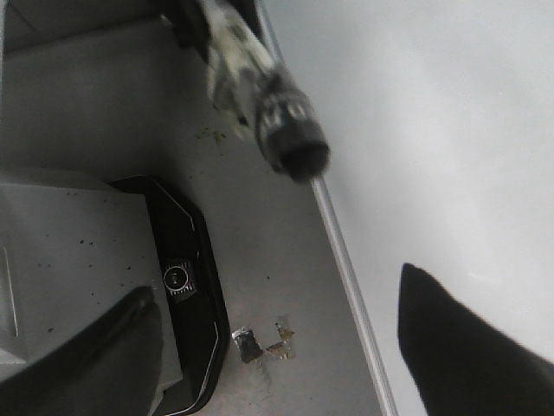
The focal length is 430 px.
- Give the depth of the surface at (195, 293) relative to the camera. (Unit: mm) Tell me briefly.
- I'd say 910 mm.
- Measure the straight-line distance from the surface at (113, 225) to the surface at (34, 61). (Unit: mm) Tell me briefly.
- About 654 mm, straight-line.
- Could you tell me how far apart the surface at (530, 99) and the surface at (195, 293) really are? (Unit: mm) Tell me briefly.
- My estimate is 777 mm.
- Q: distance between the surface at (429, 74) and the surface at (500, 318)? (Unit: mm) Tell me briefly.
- Roughly 170 mm.
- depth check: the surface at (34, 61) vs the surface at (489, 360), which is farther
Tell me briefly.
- Farther: the surface at (34, 61)
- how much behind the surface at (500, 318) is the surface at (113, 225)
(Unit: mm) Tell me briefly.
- Estimated 465 mm.
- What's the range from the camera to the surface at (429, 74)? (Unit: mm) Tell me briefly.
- Approximately 300 mm.
